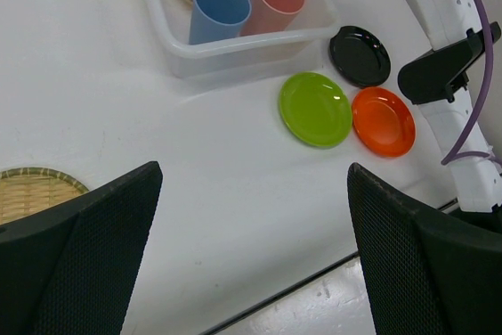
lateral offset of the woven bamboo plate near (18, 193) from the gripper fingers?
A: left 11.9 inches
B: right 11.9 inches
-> A
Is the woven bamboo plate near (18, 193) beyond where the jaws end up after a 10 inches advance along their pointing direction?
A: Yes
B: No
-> B
